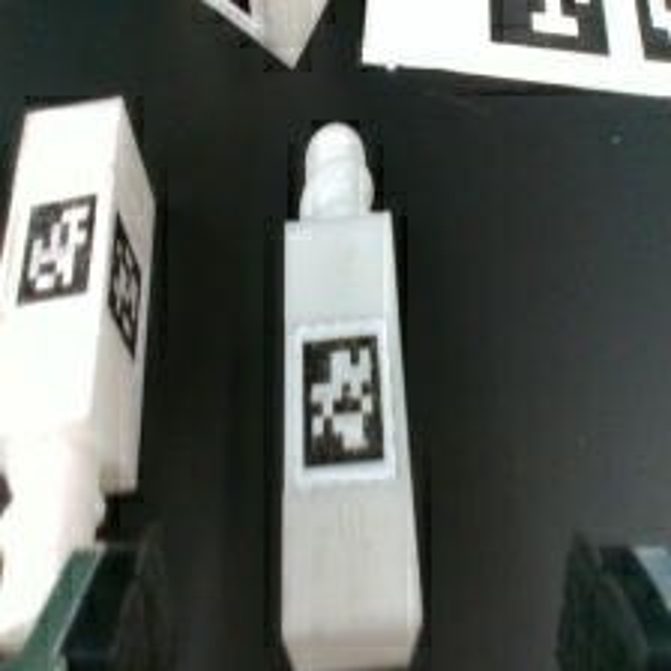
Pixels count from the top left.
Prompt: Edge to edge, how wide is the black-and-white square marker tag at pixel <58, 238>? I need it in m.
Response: 0.020 m

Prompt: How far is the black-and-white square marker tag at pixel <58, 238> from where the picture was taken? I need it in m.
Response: 0.136 m

